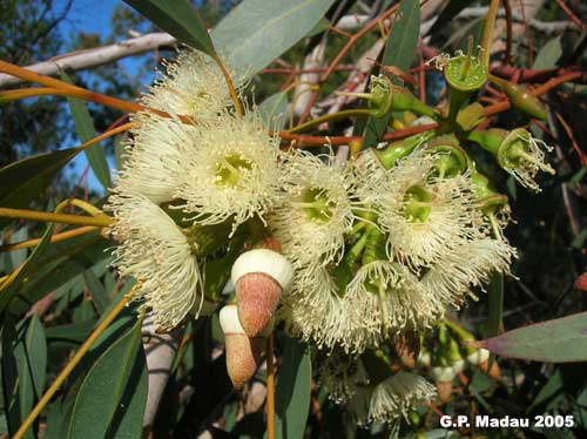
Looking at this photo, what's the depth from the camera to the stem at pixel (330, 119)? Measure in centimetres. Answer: 22.4 centimetres.
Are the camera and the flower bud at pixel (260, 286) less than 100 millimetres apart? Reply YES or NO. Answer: NO.
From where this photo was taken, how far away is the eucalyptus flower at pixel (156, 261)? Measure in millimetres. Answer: 212 millimetres.
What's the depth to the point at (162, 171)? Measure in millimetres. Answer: 214 millimetres.
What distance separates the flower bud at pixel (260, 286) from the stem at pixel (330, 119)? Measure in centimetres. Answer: 5.5 centimetres.
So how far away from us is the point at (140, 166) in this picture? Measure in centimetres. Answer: 21.5 centimetres.
